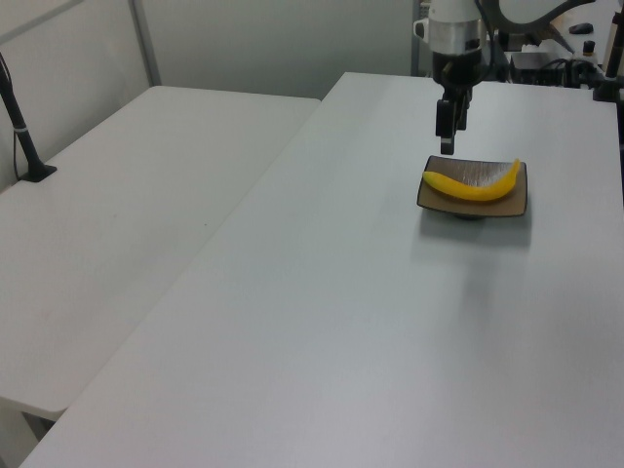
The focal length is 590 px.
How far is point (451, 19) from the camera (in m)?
0.876
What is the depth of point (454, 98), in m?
0.951
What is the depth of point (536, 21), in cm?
77.5
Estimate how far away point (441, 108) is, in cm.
93.8
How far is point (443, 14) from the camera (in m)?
0.879
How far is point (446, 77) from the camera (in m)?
0.939
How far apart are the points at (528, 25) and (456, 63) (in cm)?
15.2
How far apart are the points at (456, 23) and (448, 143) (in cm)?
19.3
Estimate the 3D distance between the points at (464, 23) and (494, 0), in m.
0.104
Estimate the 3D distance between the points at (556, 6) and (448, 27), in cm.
16.5
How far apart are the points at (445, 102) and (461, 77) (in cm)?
4.7
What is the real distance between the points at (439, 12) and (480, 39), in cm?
7.6
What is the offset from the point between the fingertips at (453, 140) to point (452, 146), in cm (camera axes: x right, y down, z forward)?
-1.3, 1.7, -4.8
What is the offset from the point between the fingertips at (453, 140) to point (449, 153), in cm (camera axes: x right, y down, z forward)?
-1.7, 2.8, -4.5
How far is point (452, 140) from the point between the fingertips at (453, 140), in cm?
5.7
